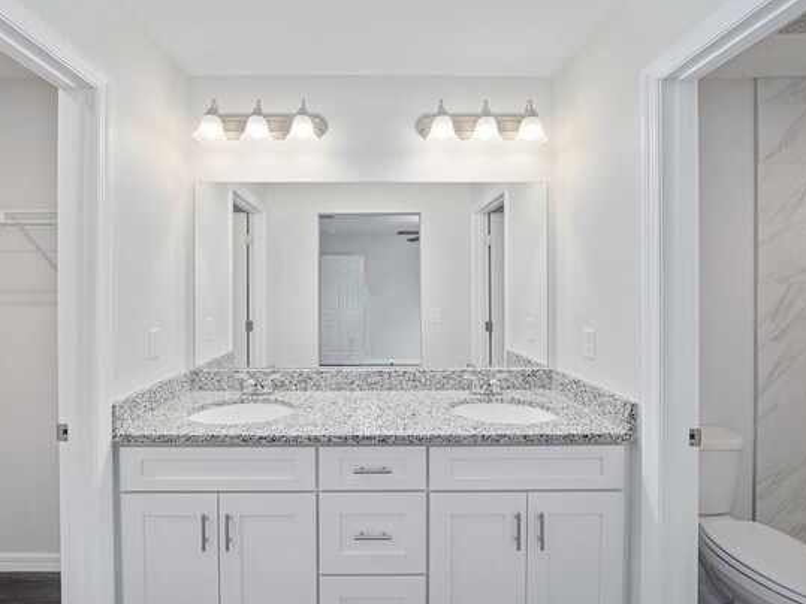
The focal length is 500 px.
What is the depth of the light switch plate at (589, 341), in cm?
196.7
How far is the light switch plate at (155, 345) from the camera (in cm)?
197.0
